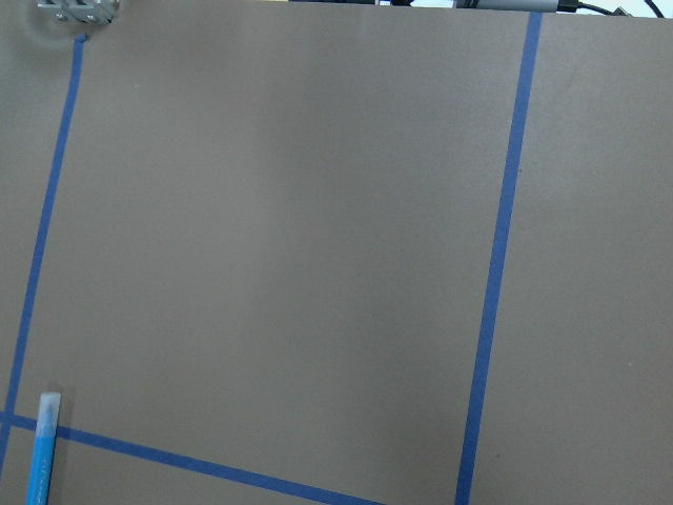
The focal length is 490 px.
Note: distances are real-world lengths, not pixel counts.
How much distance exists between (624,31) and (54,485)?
1.954 ft

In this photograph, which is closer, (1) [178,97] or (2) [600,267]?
(2) [600,267]

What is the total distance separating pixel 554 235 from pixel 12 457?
49.4 cm

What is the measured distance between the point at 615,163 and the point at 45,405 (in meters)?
0.500

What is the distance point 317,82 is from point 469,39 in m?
0.129

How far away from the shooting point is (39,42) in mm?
468

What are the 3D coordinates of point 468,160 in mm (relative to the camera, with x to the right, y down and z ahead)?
(104, -71, 382)

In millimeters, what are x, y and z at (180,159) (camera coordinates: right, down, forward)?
(-138, -81, 428)

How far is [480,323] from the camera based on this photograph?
36.8 cm

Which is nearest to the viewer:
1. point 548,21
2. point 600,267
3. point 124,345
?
point 600,267

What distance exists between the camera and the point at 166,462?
1.313 feet

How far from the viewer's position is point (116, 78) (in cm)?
44.9

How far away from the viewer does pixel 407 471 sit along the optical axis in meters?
0.365

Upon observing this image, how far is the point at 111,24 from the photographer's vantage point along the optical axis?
45.5 cm

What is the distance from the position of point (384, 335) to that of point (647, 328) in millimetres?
189

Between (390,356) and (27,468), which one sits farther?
(27,468)

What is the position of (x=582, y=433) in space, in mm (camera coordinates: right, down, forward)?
(176, 131, 347)

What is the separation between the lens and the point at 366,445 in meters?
0.373

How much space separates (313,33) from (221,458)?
364mm

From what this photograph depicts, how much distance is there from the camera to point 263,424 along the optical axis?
15.31 inches

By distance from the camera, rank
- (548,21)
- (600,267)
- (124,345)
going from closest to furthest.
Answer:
1. (600,267)
2. (548,21)
3. (124,345)

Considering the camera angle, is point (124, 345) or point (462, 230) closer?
point (462, 230)

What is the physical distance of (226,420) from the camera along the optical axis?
395 millimetres
